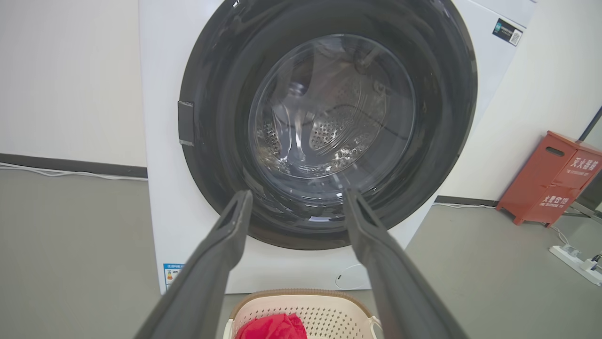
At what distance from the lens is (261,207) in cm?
43.3

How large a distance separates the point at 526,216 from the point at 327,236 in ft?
4.214

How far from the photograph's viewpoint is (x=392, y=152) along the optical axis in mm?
459

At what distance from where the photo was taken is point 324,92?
1.336 feet

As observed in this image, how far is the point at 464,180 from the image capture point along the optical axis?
3.699 feet

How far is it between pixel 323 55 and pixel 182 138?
0.248 metres

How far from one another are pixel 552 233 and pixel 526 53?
3.152 ft

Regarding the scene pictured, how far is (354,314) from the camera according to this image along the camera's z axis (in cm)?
51.4

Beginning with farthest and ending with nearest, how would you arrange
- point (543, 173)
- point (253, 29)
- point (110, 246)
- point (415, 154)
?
1. point (543, 173)
2. point (110, 246)
3. point (415, 154)
4. point (253, 29)

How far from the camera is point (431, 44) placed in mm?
336

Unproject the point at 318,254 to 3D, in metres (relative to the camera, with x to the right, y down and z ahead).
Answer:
(0.051, 0.219, 0.565)

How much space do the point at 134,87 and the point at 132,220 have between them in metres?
0.461

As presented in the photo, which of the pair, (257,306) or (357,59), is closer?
(357,59)

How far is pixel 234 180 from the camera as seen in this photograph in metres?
0.403

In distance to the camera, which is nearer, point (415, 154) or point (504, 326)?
point (415, 154)

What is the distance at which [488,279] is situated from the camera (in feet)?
2.600

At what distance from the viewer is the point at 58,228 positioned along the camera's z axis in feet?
2.161

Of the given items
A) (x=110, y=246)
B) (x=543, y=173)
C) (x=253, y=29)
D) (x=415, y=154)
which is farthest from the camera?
(x=543, y=173)

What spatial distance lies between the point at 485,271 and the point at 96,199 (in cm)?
140.1

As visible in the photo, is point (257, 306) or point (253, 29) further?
point (257, 306)

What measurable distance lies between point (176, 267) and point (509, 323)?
943 mm

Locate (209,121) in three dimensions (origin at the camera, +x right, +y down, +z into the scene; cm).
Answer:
(-13.1, -6.4, 34.5)

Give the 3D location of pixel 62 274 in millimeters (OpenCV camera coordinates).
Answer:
(-578, 270, 550)
